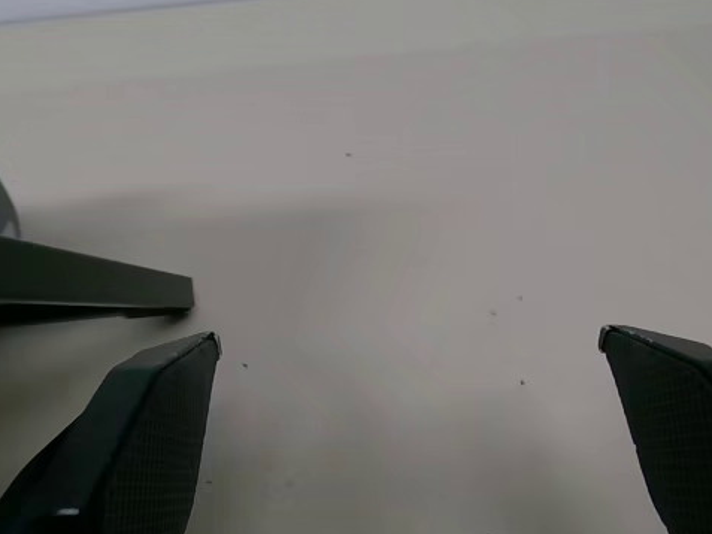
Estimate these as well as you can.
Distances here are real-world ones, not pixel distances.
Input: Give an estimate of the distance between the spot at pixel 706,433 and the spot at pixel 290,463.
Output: Looks like 8.6 cm.
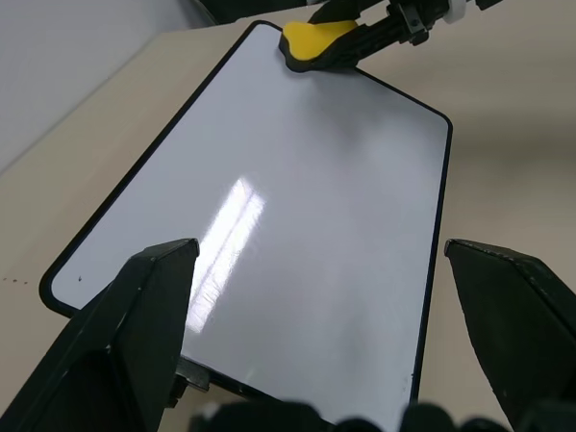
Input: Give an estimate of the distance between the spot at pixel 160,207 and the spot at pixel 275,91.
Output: Looks like 12.6 cm.
